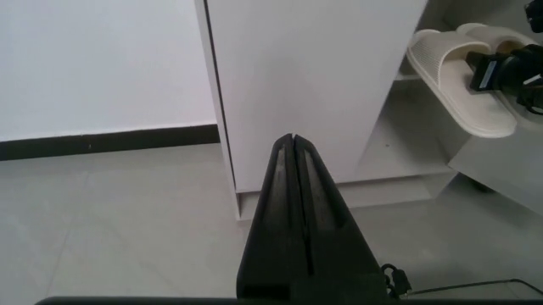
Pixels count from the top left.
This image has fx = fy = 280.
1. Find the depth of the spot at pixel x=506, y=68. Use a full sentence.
In camera coordinates, the spot at pixel x=506, y=68 has a depth of 30.3 cm.
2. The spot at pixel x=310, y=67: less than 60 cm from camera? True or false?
true
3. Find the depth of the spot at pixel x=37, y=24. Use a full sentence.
As far as I can tell, the spot at pixel x=37, y=24 is 46.9 cm from the camera.
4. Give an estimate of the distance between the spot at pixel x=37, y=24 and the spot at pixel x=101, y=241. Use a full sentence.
A string stretched from the spot at pixel x=37, y=24 to the spot at pixel x=101, y=241 would measure 41.5 cm.
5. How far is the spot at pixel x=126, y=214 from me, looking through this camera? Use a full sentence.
Seen from the camera, the spot at pixel x=126, y=214 lies at a depth of 60.0 cm.
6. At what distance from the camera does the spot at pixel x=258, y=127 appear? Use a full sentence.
The estimated depth of the spot at pixel x=258, y=127 from the camera is 37.3 cm.
